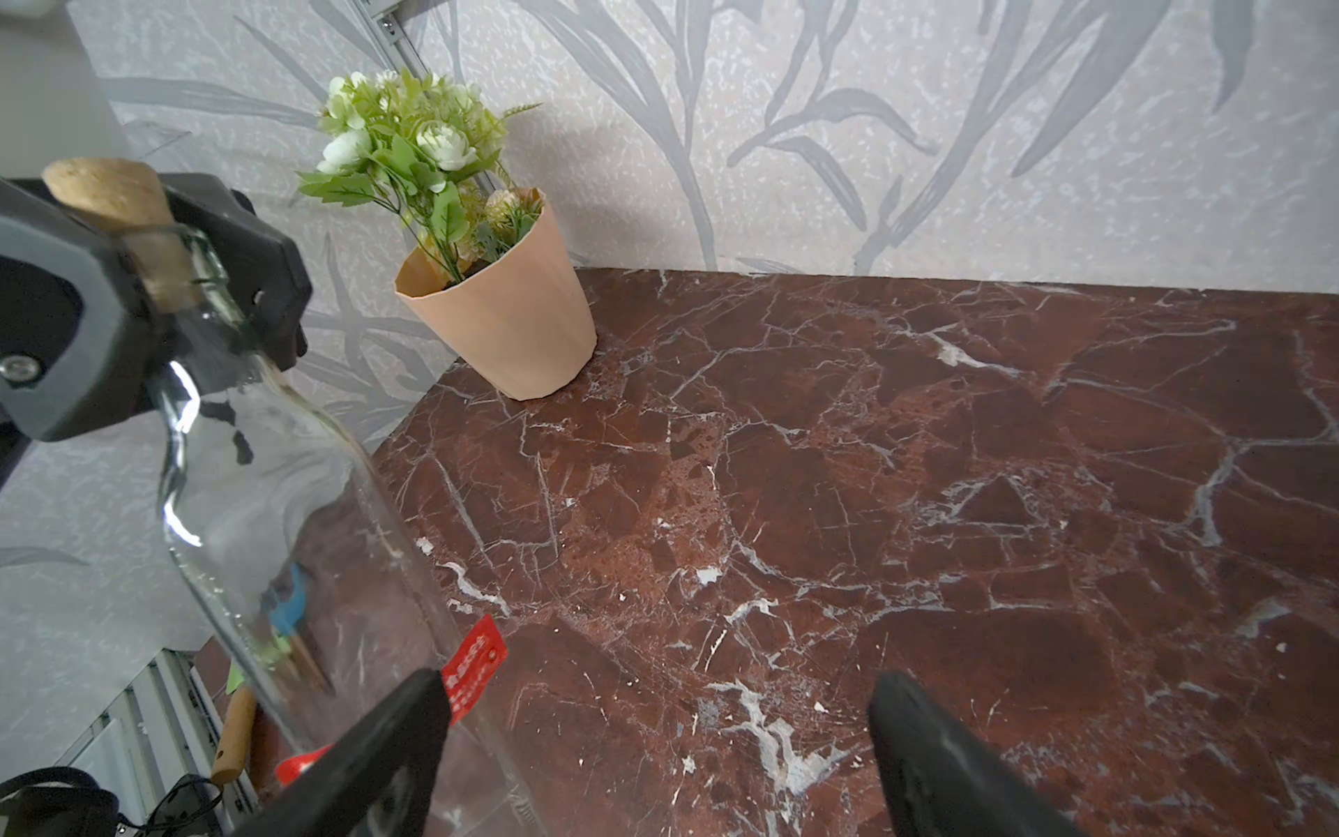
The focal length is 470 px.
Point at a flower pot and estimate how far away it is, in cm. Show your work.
Position in the image: (513, 321)
Endpoints: (440, 337), (579, 284)
Apparent span = √((579 - 440)² + (337 - 284)²) = 149 px
Real span ≈ 16.9 cm
Depth = focal length · real span / apparent span = 470 · 16.9 / 149 = 53.3 cm
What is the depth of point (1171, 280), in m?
0.41
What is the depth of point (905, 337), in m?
0.47
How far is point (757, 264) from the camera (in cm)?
63.7
